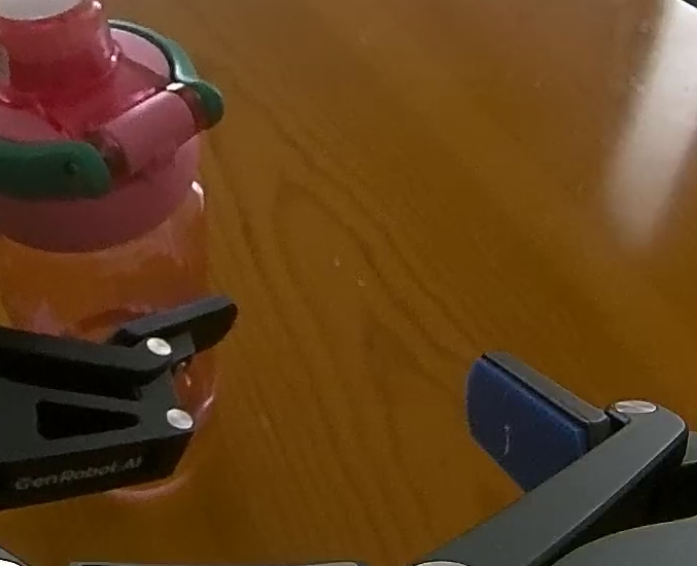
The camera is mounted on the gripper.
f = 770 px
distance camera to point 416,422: 334 millimeters
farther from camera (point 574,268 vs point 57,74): Point 574,268
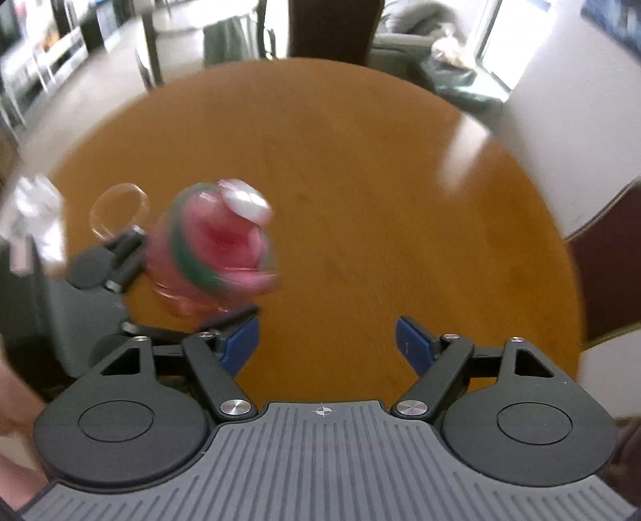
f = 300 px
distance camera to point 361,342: 320 millimeters
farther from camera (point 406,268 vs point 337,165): Point 337,165
